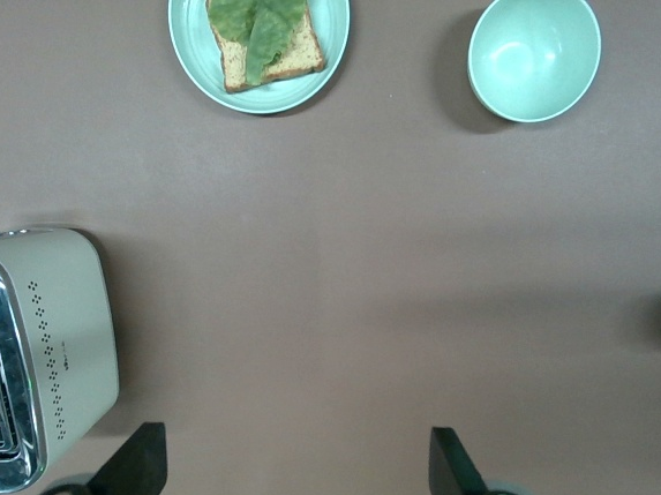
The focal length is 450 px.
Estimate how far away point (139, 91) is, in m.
0.52
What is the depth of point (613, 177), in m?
0.53
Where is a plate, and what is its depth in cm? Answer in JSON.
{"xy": [193, 39], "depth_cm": 49.9}
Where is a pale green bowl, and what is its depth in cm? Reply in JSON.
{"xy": [534, 49], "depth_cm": 49.3}
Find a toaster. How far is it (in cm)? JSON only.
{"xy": [35, 339], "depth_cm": 42.2}
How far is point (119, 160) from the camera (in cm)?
54.1
